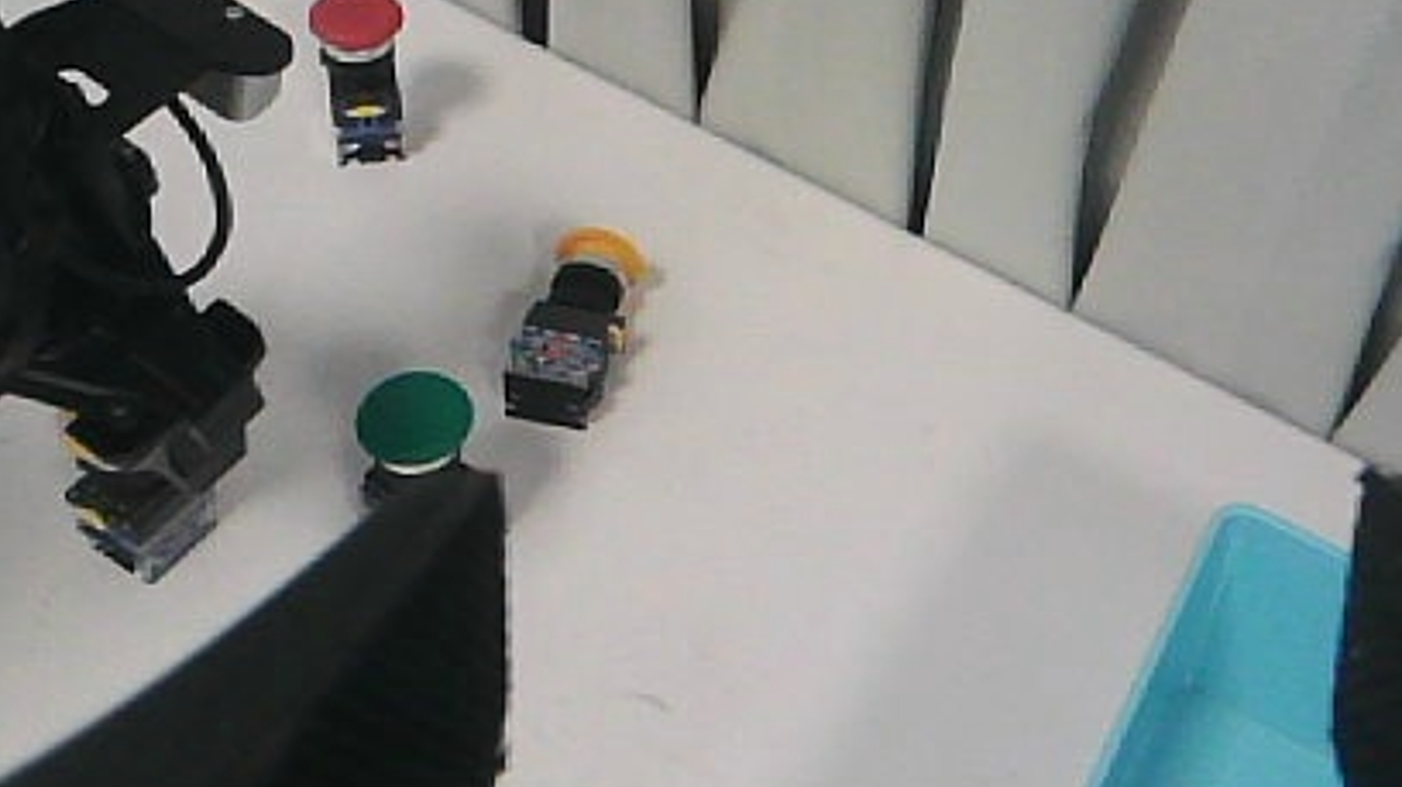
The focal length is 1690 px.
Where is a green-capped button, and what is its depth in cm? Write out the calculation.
Position in the image: (410, 424)
Edges: (355, 420), (472, 420)
Apparent size = 472 - 355 = 117 px
Physical size ≈ 3.9 cm
Depth = focal length * physical size / apparent size = 1690 * 3.9 / 117 = 56.3 cm
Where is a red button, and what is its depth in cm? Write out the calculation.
Position in the image: (359, 18)
Edges: (310, 18), (403, 18)
Apparent size = 403 - 310 = 93 px
Physical size ≈ 3.7 cm
Depth = focal length * physical size / apparent size = 1690 * 3.7 / 93 = 67.2 cm
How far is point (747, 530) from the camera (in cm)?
66.1
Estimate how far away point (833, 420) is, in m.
0.704
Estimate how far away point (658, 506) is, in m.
0.662
